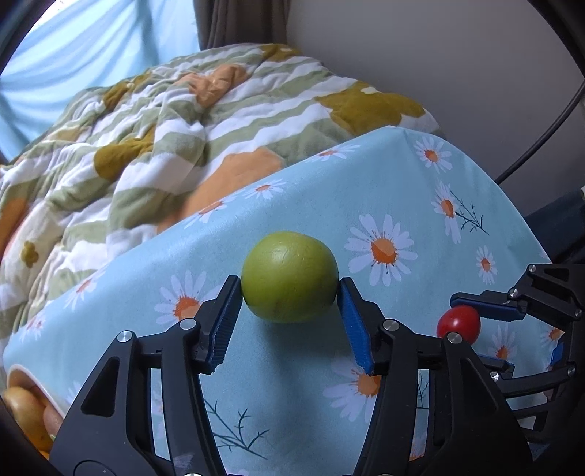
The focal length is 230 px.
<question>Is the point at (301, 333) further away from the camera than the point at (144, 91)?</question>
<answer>no</answer>
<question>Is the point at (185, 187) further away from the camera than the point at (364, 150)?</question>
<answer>yes</answer>
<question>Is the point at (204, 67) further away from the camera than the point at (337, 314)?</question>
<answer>yes</answer>
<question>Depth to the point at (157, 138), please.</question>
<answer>38.3 centimetres</answer>
